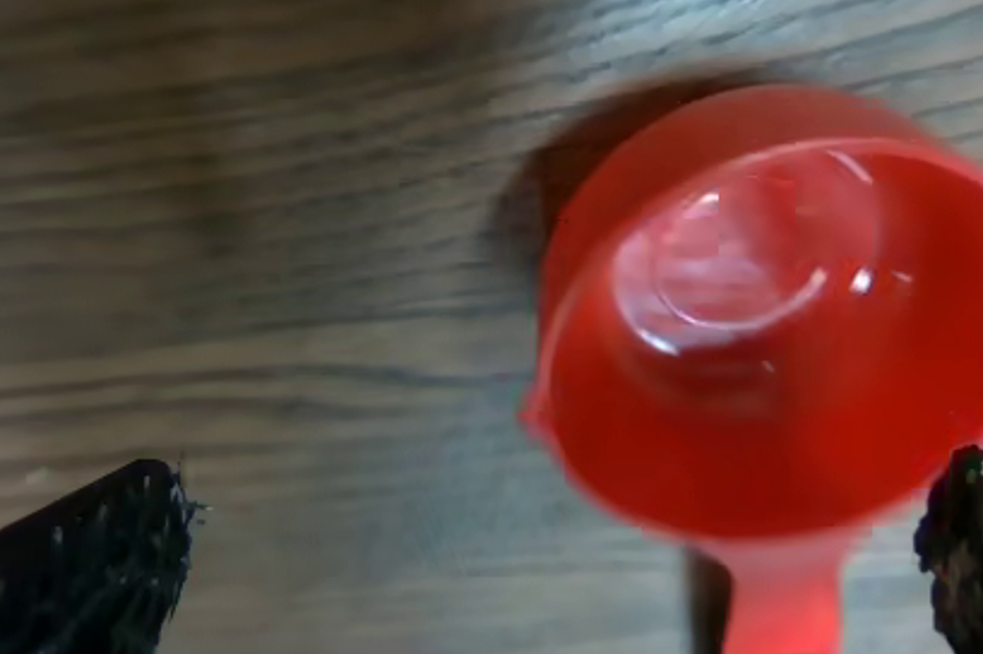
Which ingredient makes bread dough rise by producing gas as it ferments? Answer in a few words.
Yeast
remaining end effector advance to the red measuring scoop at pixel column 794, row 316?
1.4 in
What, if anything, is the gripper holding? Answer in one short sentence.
The gripper's jaws are apart and not holding anything.
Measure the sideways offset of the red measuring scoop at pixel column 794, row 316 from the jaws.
Right 1.5 in
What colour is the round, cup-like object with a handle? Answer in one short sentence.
It is red.
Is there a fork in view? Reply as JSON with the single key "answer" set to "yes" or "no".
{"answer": "no"}
